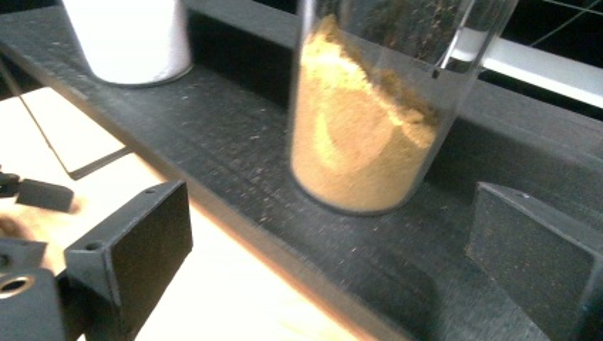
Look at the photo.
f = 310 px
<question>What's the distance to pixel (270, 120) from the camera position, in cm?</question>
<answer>16.6 cm</answer>
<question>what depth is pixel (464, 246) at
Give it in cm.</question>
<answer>11.7 cm</answer>
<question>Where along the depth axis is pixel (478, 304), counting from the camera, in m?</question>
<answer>0.101 m</answer>
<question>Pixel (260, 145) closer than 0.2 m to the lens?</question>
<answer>yes</answer>
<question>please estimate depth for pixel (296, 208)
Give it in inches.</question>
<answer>4.9 in</answer>
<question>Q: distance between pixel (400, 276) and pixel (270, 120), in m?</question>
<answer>0.101 m</answer>
